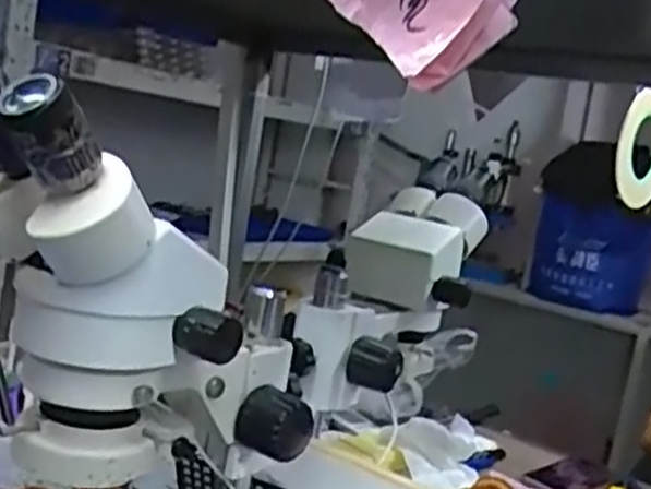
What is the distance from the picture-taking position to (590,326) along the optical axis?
6.710 feet

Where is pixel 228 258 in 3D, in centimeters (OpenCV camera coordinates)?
(-13.3, 1.9, 112.2)

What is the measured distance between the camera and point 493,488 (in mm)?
908

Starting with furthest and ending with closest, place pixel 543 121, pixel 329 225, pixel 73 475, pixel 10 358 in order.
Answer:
pixel 329 225 → pixel 543 121 → pixel 10 358 → pixel 73 475

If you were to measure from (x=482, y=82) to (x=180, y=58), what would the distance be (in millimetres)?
965

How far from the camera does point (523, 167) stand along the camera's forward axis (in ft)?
7.829

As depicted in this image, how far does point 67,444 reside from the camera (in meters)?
0.526

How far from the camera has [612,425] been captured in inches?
84.95

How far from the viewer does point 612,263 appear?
2121mm

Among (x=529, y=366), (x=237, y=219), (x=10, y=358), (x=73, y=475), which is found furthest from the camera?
(x=529, y=366)

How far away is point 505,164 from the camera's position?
2365mm

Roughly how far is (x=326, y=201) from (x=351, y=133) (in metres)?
0.255

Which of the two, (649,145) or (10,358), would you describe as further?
(649,145)

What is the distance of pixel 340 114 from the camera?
1.082m

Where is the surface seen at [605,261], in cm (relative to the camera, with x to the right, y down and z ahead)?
(72.0, 4.3, 211.5)

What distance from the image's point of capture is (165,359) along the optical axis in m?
0.524

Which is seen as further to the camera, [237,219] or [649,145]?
[237,219]

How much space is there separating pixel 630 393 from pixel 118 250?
6.289ft

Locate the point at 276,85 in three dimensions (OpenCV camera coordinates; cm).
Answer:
(-13.8, -44.5, 229.4)

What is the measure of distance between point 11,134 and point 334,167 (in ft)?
6.659

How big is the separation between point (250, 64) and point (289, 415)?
1.990 feet

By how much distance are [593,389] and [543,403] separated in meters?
0.134

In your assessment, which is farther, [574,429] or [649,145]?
[574,429]
